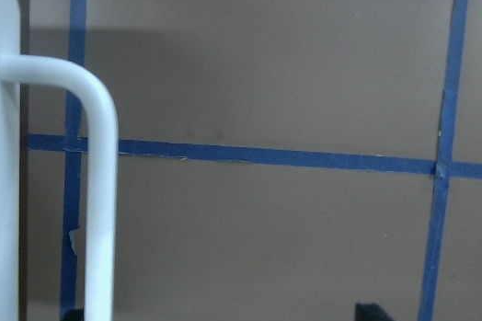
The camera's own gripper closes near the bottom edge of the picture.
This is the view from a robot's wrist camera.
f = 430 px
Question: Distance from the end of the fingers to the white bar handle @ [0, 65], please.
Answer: Approximately 4.5 in

